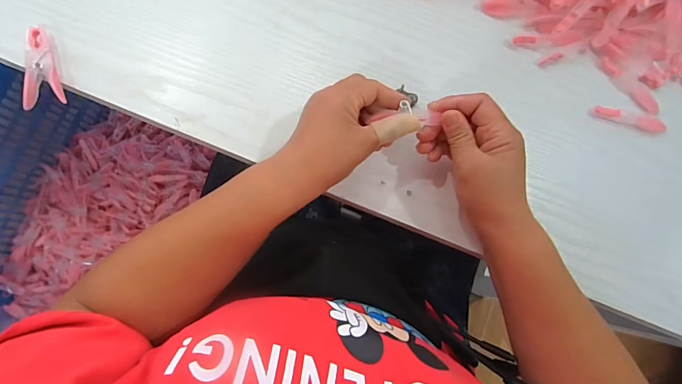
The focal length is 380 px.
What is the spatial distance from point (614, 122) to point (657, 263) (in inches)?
5.53

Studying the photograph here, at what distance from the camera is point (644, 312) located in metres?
0.374

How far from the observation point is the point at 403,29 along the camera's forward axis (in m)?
0.399

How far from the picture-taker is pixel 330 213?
600 millimetres

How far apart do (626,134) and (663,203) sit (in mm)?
74

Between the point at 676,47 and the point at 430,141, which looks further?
the point at 676,47

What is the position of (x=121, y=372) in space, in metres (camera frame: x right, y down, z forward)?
(-0.131, 0.107, 0.225)

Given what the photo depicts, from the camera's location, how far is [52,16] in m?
0.361

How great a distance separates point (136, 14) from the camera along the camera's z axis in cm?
37.0

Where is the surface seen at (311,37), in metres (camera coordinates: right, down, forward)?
(-0.030, -0.156, 0.382)

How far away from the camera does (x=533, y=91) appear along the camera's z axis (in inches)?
15.83

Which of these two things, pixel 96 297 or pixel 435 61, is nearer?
pixel 96 297

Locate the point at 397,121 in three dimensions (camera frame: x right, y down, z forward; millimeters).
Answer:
(47, -59, 320)

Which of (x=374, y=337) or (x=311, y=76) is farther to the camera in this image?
(x=311, y=76)

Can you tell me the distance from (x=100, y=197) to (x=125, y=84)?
57.5cm

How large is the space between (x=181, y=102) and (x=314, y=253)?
0.634 feet

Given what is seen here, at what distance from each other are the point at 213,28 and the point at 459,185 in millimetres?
279

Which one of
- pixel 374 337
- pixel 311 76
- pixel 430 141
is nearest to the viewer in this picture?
pixel 374 337

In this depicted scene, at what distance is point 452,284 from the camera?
520 millimetres

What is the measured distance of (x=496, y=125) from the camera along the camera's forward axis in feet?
1.031

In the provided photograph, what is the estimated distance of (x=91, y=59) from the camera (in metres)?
0.360

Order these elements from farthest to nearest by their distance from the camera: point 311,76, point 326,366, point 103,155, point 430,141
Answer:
point 103,155 → point 311,76 → point 430,141 → point 326,366

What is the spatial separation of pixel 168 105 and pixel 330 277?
0.740 ft
